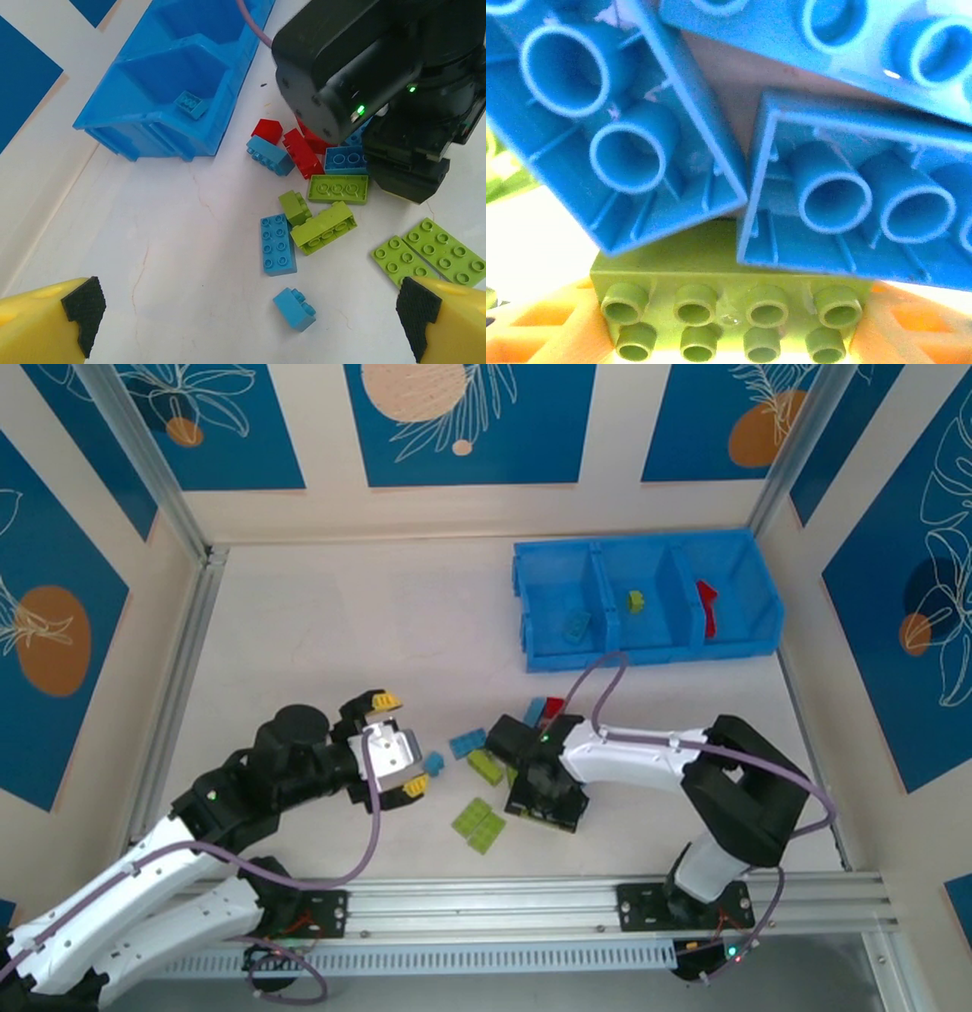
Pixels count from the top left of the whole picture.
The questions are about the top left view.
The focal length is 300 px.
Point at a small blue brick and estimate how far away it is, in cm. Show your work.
Pixel: (294, 309)
Endpoints: (281, 292), (308, 326)
Span in the image = sqrt((308 - 281)**2 + (326 - 292)**2) = 43 px
Actual span ~ 4.0 cm
Distance = focal length * actual span / span in the image = 300 * 4.0 / 43 = 27.9 cm
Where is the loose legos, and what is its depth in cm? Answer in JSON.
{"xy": [319, 182], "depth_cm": 34.9}
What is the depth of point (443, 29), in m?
0.159
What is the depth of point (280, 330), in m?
0.298
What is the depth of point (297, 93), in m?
0.167
